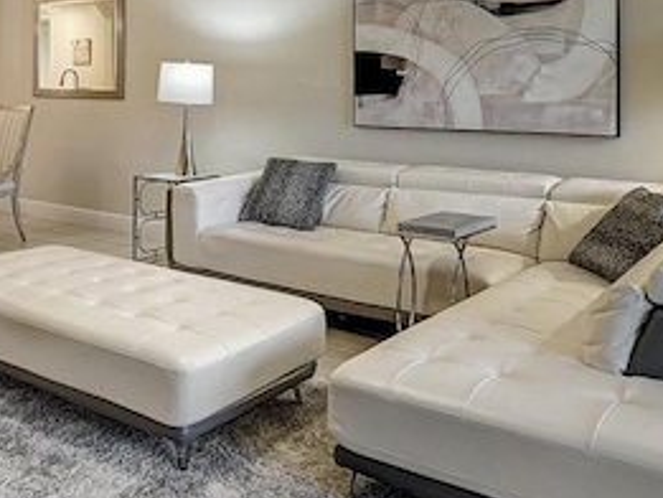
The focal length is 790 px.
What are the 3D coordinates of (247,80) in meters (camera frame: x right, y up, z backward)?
(-0.60, 1.20, -5.46)

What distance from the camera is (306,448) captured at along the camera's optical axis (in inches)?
108

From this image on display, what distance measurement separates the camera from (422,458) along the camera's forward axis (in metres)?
2.19

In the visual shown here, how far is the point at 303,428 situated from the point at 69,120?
4620mm

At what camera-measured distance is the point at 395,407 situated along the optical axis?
2.21 m

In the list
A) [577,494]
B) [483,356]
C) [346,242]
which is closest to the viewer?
[577,494]

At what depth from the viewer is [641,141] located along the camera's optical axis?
13.7 ft

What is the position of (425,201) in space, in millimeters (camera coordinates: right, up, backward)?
(486, 270, -4362)

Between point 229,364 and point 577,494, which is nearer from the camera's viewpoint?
point 577,494

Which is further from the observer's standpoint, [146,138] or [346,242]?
[146,138]

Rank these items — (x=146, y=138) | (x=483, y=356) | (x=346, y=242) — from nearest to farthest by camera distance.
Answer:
(x=483, y=356), (x=346, y=242), (x=146, y=138)

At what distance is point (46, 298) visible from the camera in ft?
9.61

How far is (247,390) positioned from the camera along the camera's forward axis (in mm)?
2717

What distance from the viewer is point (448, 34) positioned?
14.9 feet

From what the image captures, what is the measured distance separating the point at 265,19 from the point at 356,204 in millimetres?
1625

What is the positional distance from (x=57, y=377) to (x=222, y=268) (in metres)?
1.74

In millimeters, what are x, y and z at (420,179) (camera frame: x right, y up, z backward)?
(473, 404, -4471)

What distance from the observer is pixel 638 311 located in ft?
7.54

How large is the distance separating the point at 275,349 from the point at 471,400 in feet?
2.85

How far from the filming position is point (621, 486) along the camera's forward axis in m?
1.93

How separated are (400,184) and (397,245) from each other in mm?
566

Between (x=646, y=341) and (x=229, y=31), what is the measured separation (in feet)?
13.1
